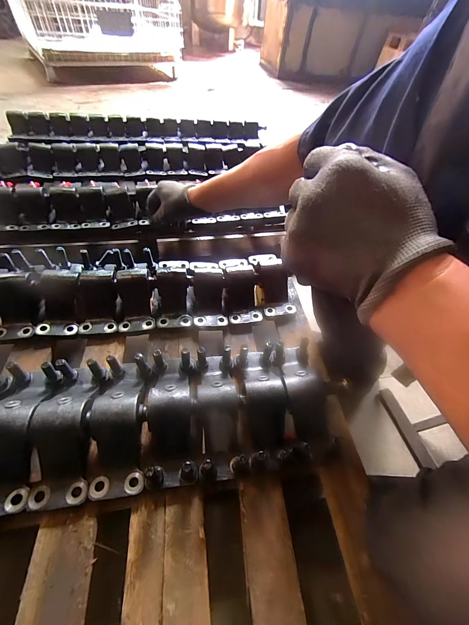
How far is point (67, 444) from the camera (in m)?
0.390
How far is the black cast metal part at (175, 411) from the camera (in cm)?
46.4
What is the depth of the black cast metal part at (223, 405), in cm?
47.2
